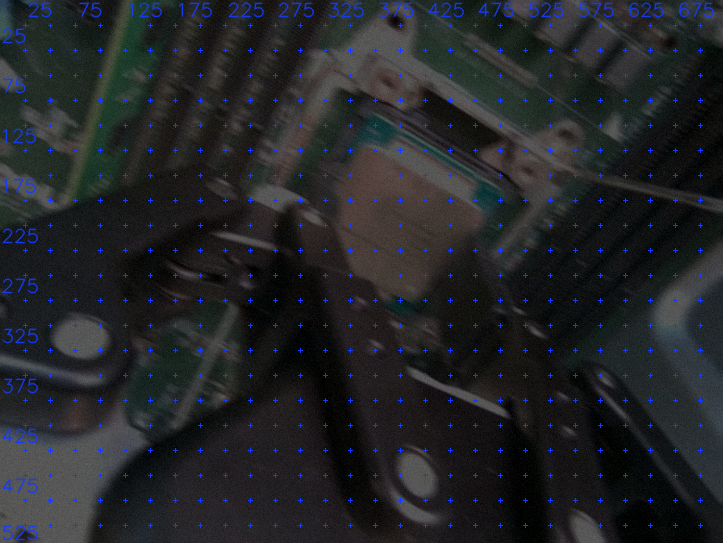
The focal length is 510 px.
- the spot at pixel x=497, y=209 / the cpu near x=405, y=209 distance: 27 mm
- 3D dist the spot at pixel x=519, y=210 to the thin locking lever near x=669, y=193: 48 mm
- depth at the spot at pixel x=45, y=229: 72 mm
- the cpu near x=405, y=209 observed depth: 145 mm
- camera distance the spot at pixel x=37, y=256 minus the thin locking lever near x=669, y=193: -42 mm
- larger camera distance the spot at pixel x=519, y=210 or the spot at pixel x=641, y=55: The spot at pixel x=519, y=210
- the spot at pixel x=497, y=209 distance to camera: 149 mm
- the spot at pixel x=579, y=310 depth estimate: 169 mm
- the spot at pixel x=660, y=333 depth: 164 mm
